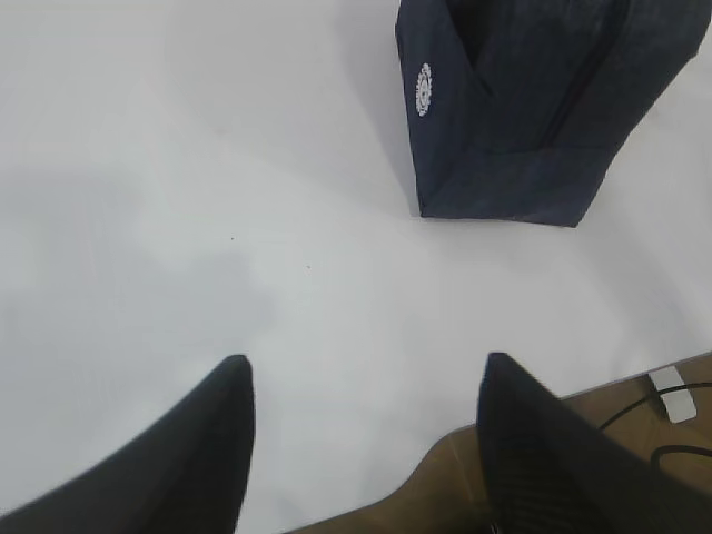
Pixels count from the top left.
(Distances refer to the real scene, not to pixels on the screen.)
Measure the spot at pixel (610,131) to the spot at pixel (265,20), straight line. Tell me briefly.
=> approx 31.1 cm
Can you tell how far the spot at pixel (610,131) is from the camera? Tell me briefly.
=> Estimated at 32.7 cm.
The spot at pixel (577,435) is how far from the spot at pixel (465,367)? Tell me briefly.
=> Looks like 27.8 cm.
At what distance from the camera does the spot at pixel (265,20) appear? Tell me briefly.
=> Around 48.7 cm.
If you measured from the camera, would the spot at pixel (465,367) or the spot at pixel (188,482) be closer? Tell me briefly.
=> I'd say the spot at pixel (188,482).
